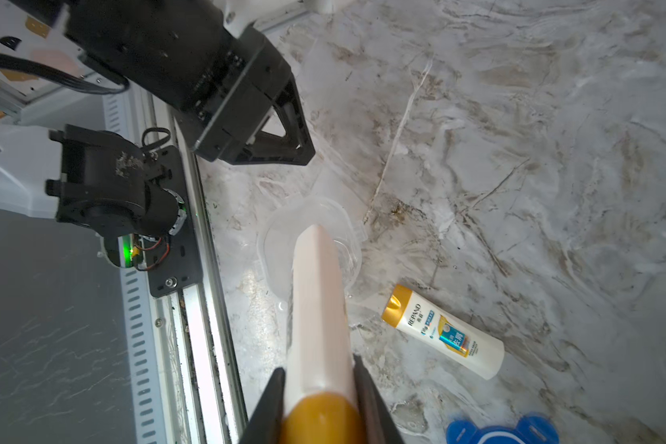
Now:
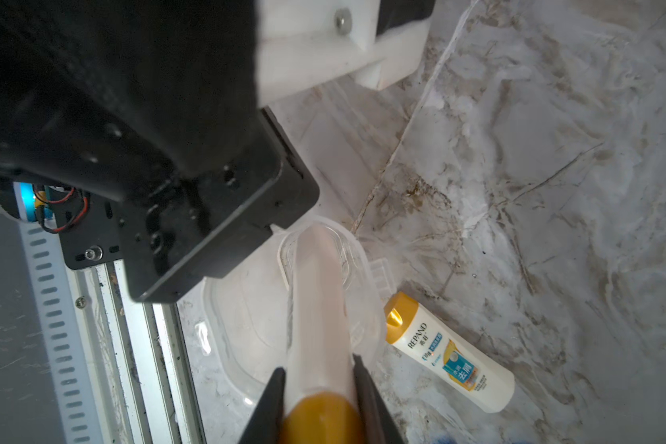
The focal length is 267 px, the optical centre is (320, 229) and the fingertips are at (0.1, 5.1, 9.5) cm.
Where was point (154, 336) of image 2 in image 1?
[210, 348]
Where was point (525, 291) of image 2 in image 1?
[499, 274]
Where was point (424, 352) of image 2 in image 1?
[422, 327]
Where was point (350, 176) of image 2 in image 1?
[349, 207]
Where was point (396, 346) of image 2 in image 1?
[400, 329]
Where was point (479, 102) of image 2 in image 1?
[432, 146]
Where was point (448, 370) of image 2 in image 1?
[444, 340]
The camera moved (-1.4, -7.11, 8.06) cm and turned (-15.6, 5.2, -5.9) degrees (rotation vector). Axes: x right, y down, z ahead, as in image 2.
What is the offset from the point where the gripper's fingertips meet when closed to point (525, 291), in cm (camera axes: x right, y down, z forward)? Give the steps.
Same point in image 1: (499, 274)
Lens distortion: small
Without the rotation = (499, 274) rotated by (15.6, -5.2, 5.9) degrees = (462, 216)
Parallax in y = 216 - 291 = -75 px
Pixels from centre = 216 - 229 = -13 px
Depth = (focal length * move down - pixels from centre * move ahead) / parallax = (267 * (-7.11) - (-13) * 8.06) / (-75) = (-1898.37 - (-104.78)) / (-75) = -1793.59 / (-75) = 23.9 cm
Right of the camera: about 18.3 cm
Down from the camera: about 5.3 cm
Offset = (right, down, depth) - fingertips = (18.3, 5.3, 23.9) - (0.1, 5.1, 9.5) = (18.2, 0.2, 14.4) cm
Between the fingers? no
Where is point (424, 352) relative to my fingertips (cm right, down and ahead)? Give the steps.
Same point in image 1: (422, 327)
Lens distortion: small
Without the rotation = (422, 327) rotated by (15.6, -5.2, 5.9) degrees = (384, 257)
Parallax in y = 257 - 352 = -95 px
Pixels from centre = 257 - 229 = 28 px
Depth = (focal length * move down - pixels from centre * move ahead) / parallax = (267 * (-7.11) - 28 * 8.06) / (-95) = (-1898.37 - 225.68) / (-95) = -2124.05 / (-95) = 22.4 cm
Right of the camera: about 8.8 cm
Down from the camera: about 9.6 cm
Offset = (right, down, depth) - fingertips = (8.8, 9.6, 22.4) - (0.1, 5.1, 9.5) = (8.7, 4.5, 12.9) cm
Between the fingers? no
